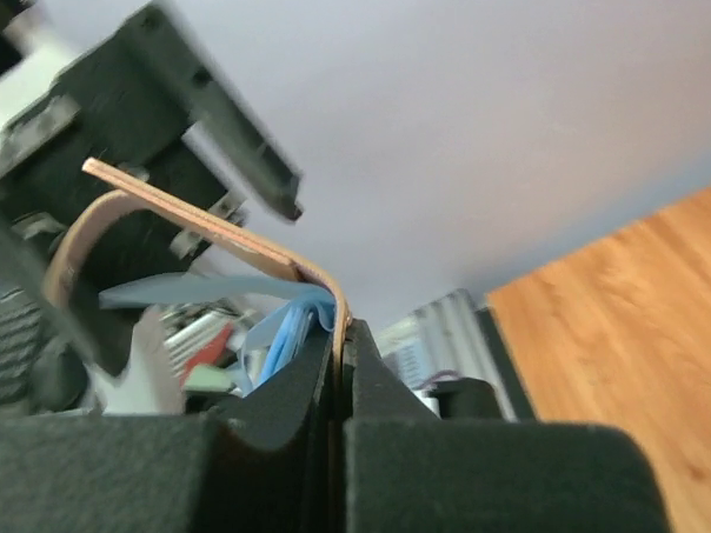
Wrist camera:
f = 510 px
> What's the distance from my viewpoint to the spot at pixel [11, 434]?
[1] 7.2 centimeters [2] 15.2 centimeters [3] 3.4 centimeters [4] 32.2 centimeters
3
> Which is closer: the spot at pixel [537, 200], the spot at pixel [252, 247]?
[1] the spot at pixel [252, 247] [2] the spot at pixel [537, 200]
1
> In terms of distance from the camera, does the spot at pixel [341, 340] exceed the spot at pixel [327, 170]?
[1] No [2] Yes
1
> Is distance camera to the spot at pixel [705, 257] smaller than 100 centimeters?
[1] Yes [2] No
1
